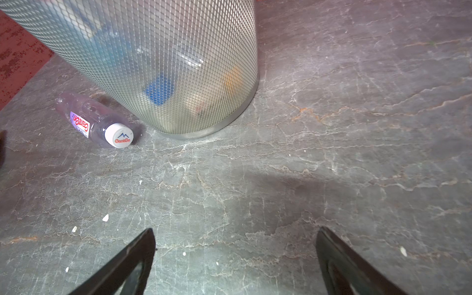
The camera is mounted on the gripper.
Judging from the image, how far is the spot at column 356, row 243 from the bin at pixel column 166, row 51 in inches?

Approximately 9.2 inches.

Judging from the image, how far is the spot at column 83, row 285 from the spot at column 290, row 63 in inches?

Approximately 12.1 inches.

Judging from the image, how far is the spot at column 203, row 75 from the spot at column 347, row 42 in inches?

Approximately 9.6 inches.

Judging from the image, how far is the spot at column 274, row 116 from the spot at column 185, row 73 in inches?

Approximately 5.1 inches.

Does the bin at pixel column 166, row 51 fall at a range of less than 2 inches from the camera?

nope

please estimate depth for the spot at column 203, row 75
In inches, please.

Estimated at 6.9 inches.

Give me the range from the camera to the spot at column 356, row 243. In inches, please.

About 5.9 inches.

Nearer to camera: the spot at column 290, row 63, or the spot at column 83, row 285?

It looks like the spot at column 83, row 285 is nearer.

